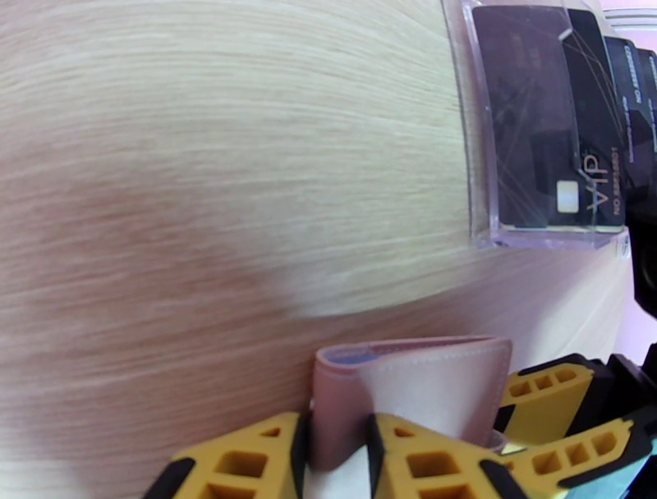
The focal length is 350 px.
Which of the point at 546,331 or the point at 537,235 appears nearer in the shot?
the point at 537,235

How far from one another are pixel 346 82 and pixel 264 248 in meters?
0.050

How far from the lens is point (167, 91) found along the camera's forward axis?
62 mm

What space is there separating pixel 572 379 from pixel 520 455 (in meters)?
0.055

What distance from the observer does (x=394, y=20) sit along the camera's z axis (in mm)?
90

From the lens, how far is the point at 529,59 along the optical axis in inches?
3.70

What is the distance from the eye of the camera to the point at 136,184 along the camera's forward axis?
0.062 m

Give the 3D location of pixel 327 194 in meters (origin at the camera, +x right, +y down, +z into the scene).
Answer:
(-0.001, -0.015, 0.087)

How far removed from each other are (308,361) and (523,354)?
0.143 metres

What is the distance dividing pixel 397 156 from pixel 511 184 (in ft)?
0.168

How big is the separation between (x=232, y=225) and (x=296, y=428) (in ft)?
0.173

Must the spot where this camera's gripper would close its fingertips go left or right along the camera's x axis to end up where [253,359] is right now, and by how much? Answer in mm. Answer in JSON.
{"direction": "left", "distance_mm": 22}

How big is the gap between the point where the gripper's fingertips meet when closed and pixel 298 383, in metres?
0.017

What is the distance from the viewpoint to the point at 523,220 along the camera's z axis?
11.6 centimetres

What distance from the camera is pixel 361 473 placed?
93 mm

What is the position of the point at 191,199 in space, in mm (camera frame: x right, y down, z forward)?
(-30, -12, 70)

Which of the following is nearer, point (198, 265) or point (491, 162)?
point (198, 265)

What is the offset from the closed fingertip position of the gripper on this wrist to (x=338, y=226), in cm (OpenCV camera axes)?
(0.0, -5.6, 0.0)

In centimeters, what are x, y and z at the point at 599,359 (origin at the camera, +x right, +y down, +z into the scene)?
(13.4, 5.2, 12.4)

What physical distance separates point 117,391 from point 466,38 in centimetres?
16.0

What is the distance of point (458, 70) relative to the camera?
106 millimetres

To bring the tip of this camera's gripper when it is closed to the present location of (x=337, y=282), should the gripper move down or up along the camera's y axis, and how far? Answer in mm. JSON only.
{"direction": "up", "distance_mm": 41}

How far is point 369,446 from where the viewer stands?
86mm

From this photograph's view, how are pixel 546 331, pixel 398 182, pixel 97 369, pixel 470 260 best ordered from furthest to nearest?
pixel 546 331, pixel 470 260, pixel 398 182, pixel 97 369

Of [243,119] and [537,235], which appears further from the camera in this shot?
[537,235]

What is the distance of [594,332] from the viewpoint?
0.288 metres

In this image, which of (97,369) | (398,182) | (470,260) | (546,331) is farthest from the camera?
(546,331)
